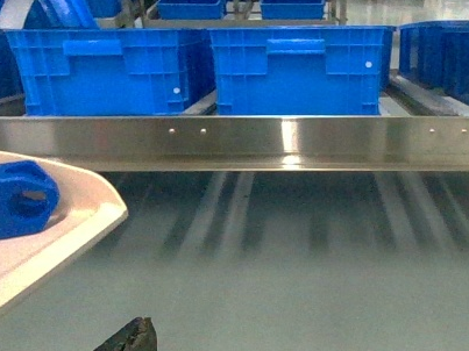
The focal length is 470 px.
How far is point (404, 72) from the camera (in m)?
1.492
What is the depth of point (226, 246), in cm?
112.6
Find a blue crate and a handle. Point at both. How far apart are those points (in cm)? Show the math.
Blue crate: pixel (274, 70), depth ≈ 84.5 cm
Handle: pixel (72, 47), depth ≈ 83.7 cm
Gap across the image ≈ 36.7 cm
Depth gap = 84.5 - 83.7 = 0.8 cm
Total distance = √(gap across the image² + depth gap²) = √(36.7² + 0.8²) = 36.7 cm
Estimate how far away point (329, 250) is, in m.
1.105
